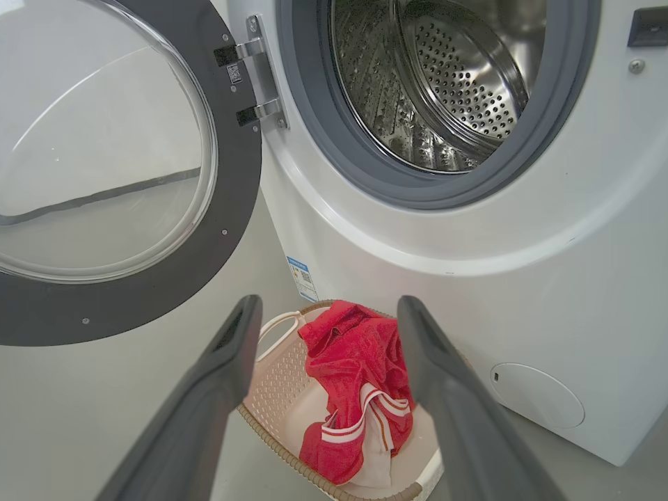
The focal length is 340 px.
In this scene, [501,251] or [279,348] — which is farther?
[279,348]

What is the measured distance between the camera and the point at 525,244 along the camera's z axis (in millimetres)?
315

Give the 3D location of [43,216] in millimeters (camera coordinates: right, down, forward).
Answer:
(-309, -36, 343)

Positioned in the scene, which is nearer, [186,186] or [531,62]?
[186,186]

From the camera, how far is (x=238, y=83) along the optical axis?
16.44 inches

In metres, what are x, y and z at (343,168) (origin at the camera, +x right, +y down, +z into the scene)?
(0.013, -0.105, 0.437)

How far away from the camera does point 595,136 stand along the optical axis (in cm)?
24.0

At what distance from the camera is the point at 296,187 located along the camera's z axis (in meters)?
0.500

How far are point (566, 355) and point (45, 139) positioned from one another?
56.2 centimetres

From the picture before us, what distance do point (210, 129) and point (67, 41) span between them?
161mm

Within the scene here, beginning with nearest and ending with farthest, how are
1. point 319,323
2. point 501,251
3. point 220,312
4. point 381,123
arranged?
1. point 501,251
2. point 319,323
3. point 381,123
4. point 220,312

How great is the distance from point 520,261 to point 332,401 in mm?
279

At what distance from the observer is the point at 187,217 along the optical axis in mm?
434

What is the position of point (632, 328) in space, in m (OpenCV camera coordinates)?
(0.236, 0.062, 0.274)

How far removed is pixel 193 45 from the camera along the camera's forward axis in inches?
14.75

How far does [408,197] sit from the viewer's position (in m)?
0.389

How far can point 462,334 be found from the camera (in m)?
0.421

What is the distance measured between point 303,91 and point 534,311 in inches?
13.74

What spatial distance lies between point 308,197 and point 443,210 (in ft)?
0.667

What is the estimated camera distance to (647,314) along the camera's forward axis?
261 millimetres

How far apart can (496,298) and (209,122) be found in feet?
1.271

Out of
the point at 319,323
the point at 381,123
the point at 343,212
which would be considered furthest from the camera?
the point at 381,123

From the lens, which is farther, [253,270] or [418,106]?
[253,270]
